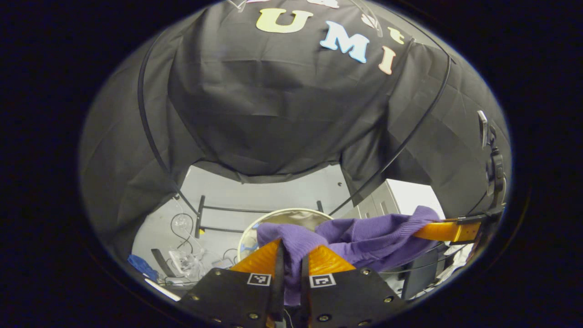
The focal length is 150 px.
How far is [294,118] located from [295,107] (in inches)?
3.13

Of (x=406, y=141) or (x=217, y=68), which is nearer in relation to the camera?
(x=406, y=141)

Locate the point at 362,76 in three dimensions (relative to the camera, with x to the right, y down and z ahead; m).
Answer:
(0.463, -0.678, 0.702)

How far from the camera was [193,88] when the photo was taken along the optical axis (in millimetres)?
572

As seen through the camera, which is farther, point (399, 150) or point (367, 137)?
point (367, 137)

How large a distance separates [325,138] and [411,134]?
2.166 feet

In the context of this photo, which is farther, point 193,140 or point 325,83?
point 193,140

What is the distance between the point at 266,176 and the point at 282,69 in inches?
33.56

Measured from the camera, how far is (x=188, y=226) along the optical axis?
63.7cm

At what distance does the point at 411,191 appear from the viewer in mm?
522

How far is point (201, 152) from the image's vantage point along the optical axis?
38.41 inches

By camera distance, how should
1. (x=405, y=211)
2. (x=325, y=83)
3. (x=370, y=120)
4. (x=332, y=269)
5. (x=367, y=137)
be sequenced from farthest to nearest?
1. (x=367, y=137)
2. (x=370, y=120)
3. (x=325, y=83)
4. (x=405, y=211)
5. (x=332, y=269)

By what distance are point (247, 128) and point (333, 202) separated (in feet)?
2.873

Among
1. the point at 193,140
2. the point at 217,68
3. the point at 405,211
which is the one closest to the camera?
the point at 405,211

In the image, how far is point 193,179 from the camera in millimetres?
896

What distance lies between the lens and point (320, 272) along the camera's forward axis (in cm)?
7.1

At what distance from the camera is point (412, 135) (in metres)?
0.386

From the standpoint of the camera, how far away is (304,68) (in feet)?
2.013

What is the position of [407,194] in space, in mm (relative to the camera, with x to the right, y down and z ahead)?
(518, 144, 491)

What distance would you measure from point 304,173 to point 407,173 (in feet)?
2.801

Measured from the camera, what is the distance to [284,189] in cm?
106.1

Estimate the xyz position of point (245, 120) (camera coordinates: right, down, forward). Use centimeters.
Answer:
(-27.8, -30.7, 78.0)

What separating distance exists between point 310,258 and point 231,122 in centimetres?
87.6
